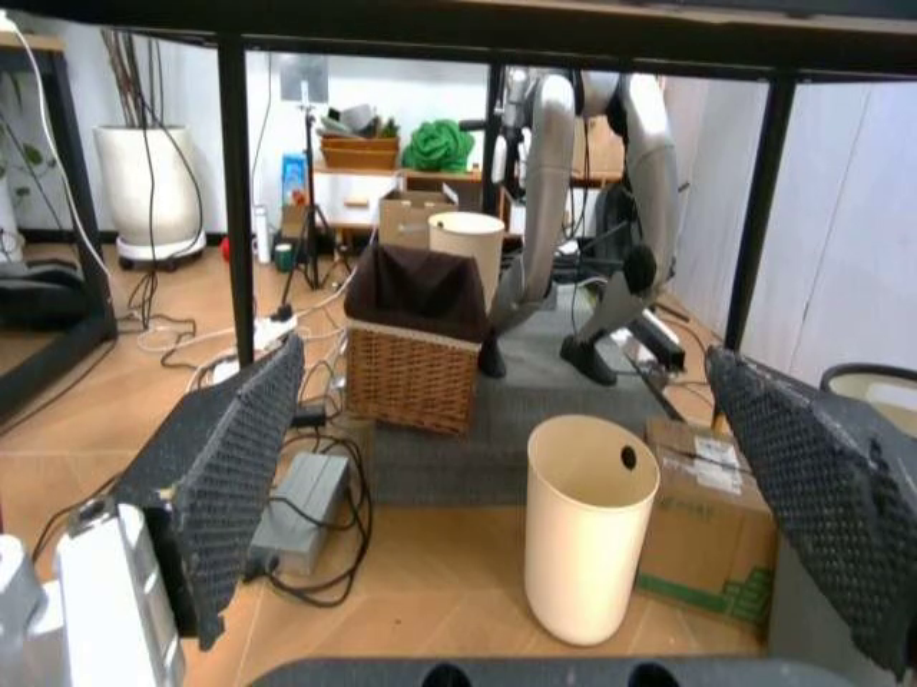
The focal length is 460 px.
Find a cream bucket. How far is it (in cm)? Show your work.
Location: (591, 524)
Opposite edges: (526, 529), (645, 532)
Apparent size = √((645 - 526)² + (532 - 529)²) = 119 px
True size ≈ 19.6 cm
Depth = focal length · true size / apparent size = 460 · 19.6 / 119 = 75.8 cm
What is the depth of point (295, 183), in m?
2.441
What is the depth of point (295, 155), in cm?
243.7
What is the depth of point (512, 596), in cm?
91.7
